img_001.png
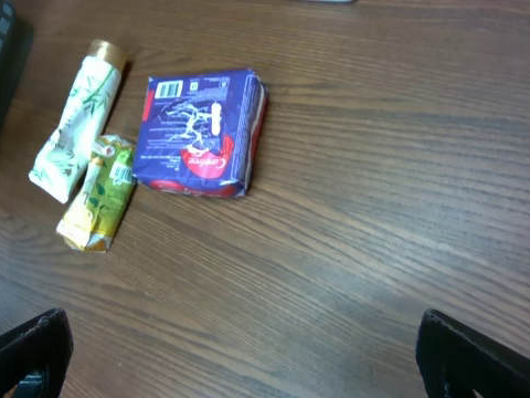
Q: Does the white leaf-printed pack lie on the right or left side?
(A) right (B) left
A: (B)
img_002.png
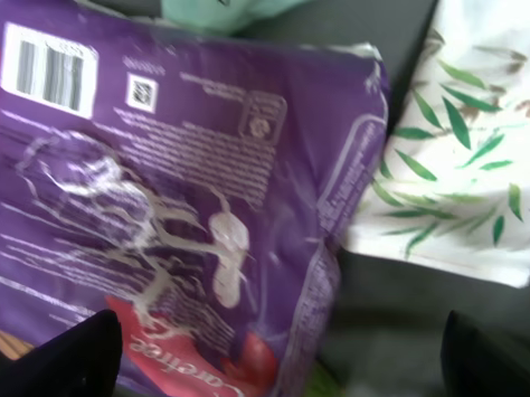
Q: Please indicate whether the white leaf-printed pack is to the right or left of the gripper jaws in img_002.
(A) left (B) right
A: (B)
